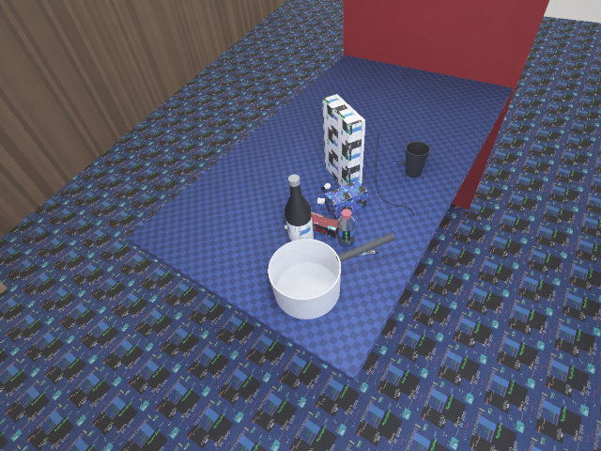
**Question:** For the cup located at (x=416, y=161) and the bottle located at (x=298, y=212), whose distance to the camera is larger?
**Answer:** The cup

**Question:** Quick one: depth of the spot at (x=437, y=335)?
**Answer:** 1.80m

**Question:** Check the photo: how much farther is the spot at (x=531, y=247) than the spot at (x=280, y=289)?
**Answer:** 1.02m

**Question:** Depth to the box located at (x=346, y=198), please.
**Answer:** 1.21m

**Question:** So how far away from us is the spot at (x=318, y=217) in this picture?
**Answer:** 1.21m

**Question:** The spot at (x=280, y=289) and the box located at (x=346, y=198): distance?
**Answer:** 0.38m

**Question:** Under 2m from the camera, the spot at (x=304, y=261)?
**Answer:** Yep

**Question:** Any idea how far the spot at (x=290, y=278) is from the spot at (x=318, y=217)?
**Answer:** 0.24m

